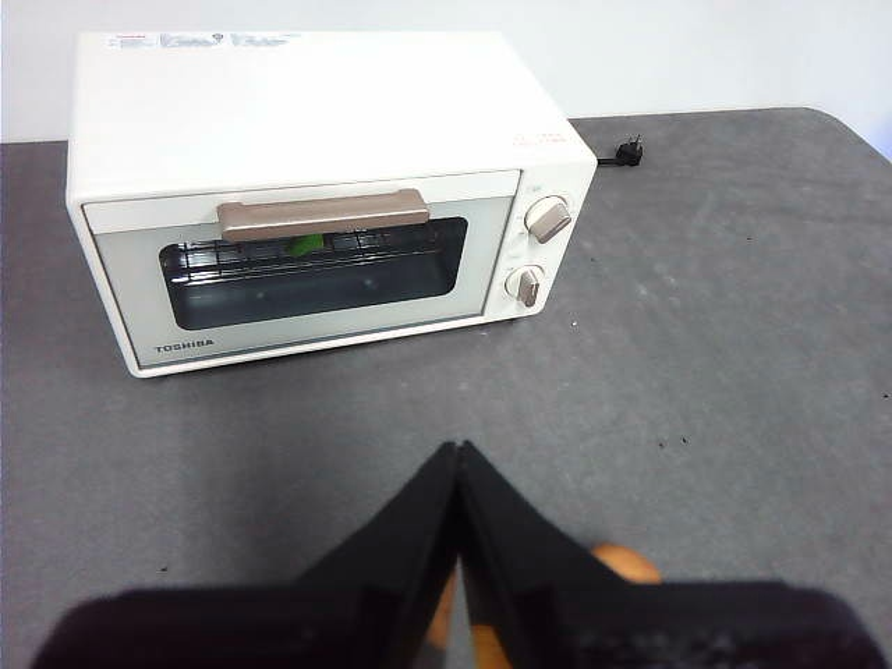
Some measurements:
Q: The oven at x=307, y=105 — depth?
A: The camera is 46.8 centimeters from the oven at x=307, y=105.
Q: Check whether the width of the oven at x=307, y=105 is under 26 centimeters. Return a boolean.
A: False
